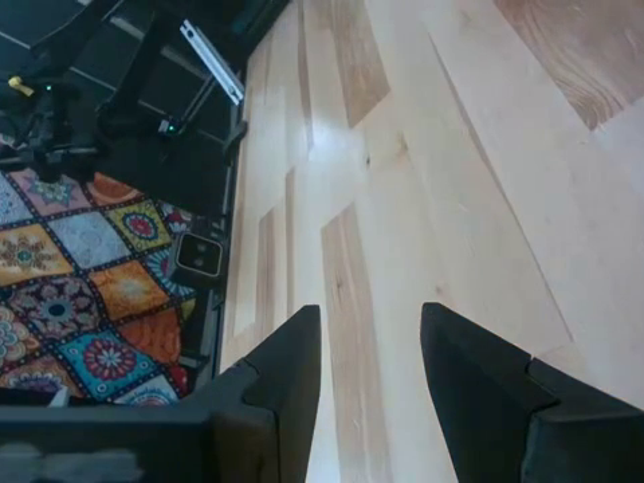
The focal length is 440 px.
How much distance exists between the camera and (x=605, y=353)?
0.146 meters

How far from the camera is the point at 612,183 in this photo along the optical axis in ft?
0.548

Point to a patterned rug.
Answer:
(22, 255)

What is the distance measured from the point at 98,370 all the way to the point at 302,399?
2039 millimetres

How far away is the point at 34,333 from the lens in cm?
173.8

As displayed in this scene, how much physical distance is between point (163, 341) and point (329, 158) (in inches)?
76.95

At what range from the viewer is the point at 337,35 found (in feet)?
1.471

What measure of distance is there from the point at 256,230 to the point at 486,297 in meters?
0.266

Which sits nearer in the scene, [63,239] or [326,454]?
[326,454]

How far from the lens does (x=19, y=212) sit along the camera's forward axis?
2021mm

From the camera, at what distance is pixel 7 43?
2.585 metres

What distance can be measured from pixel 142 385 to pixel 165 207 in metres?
1.122

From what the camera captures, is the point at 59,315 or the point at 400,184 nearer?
the point at 400,184

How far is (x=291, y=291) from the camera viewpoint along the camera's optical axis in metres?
0.324

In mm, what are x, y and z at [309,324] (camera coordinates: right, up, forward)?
(-3, -17, 91)

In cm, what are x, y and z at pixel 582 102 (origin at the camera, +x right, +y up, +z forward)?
(11.7, 6.2, 19.1)

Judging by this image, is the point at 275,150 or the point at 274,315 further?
the point at 275,150

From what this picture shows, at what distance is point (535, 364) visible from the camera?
0.071 m
